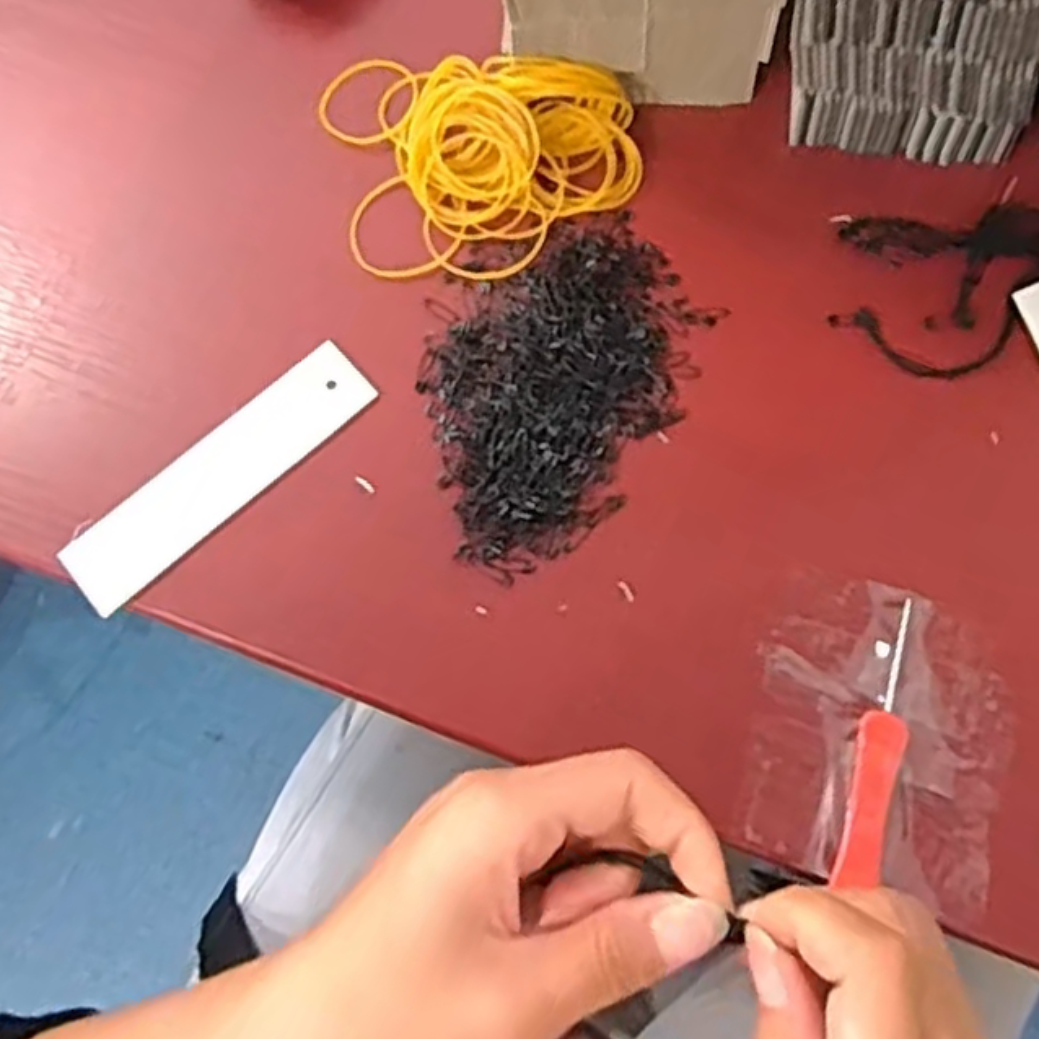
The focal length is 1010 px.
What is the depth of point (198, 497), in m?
0.380
